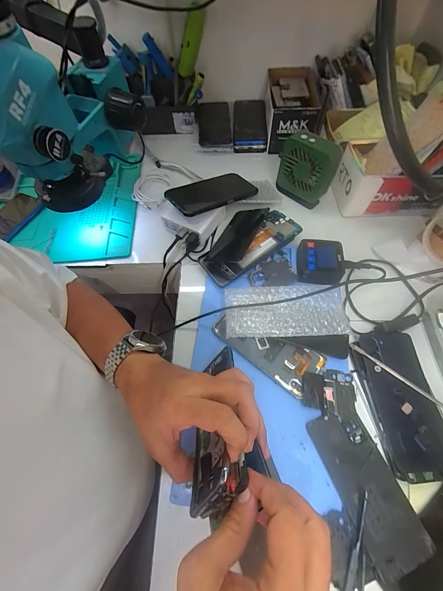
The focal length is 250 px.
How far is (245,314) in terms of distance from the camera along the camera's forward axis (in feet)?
1.190

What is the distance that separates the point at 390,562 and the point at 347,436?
0.115 m

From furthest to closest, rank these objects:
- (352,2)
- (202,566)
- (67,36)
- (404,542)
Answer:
(352,2) > (67,36) > (404,542) > (202,566)

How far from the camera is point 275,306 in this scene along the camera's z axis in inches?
14.55

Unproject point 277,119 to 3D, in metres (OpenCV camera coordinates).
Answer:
(0.113, -0.355, 0.514)

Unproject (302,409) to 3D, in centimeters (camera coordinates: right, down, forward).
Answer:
(10.6, 14.9, 33.3)

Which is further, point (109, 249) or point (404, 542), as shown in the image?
point (109, 249)

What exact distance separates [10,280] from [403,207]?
609 mm

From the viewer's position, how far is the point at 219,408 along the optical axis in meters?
0.204

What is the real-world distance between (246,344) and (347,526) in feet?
0.748

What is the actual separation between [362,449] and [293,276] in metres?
0.246

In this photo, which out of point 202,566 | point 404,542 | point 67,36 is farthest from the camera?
point 67,36

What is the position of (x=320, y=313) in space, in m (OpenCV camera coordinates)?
(0.143, 0.025, 0.366)

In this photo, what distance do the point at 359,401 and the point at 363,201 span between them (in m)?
0.343

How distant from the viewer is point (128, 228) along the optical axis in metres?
0.495

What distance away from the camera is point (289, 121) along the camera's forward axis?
0.514 m

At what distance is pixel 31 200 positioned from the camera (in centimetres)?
90.9

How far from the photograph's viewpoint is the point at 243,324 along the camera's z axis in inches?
13.99

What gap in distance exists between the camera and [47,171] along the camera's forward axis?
34.3 cm

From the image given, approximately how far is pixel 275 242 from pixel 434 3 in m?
0.579

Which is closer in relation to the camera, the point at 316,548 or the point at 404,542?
the point at 316,548

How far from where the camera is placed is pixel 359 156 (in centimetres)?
45.3

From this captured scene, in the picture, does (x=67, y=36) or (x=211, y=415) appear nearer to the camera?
(x=211, y=415)
